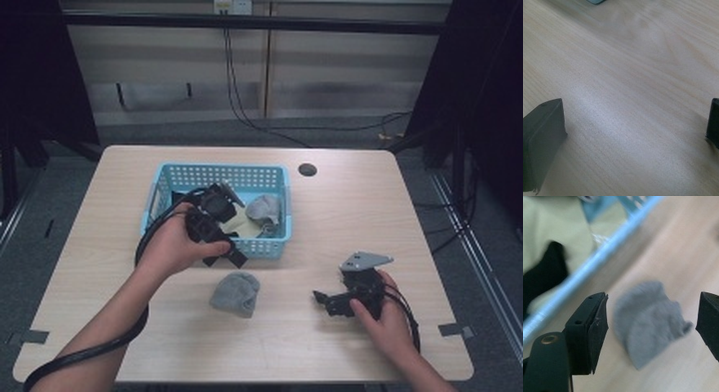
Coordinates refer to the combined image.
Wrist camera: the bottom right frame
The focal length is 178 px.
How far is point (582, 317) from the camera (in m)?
0.075
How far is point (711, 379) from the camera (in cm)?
23.0
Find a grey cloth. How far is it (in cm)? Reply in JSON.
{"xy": [648, 320], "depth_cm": 19.2}
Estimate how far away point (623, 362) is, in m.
0.208
